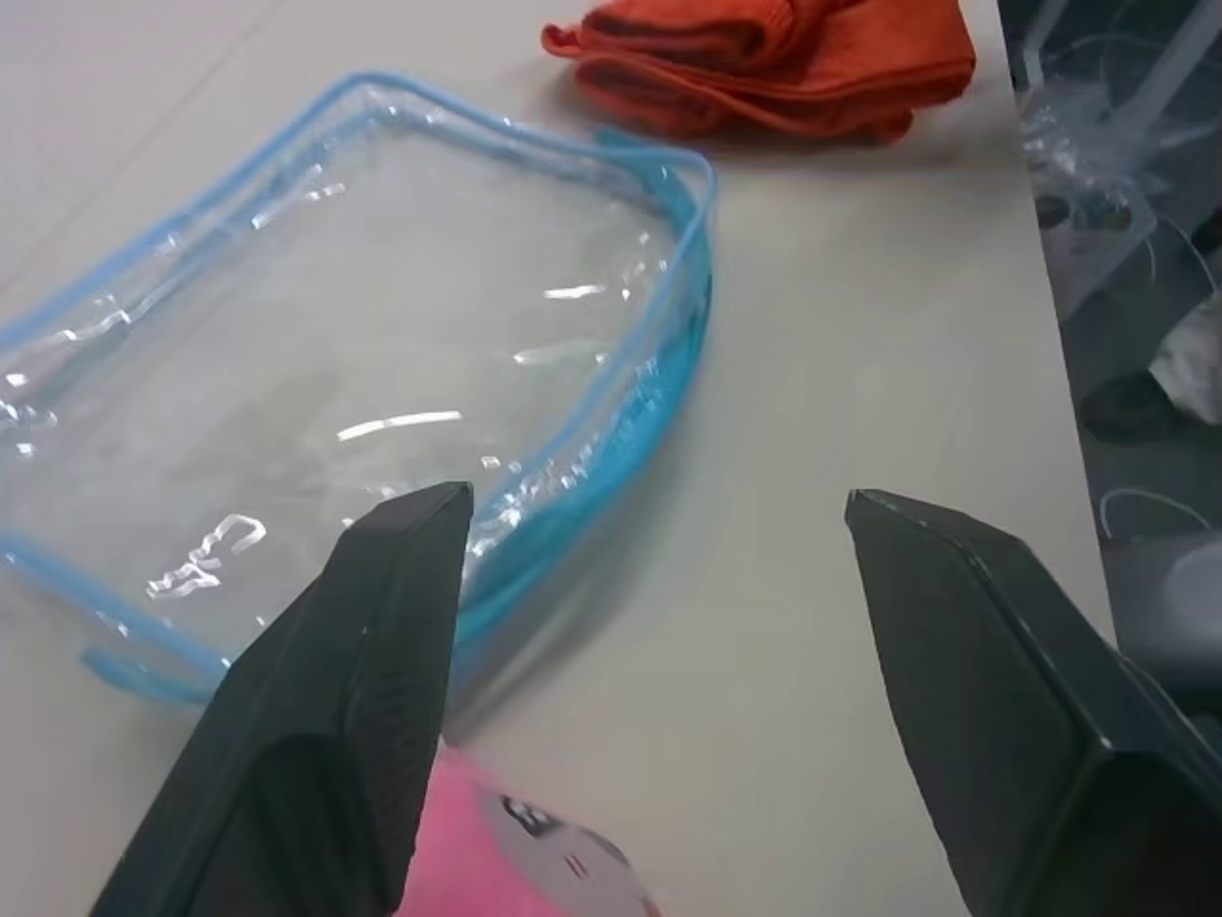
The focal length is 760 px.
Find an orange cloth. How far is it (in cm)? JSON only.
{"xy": [812, 67], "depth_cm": 30.8}
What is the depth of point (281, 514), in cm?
22.2
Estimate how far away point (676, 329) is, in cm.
26.6
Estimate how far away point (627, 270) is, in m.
0.29
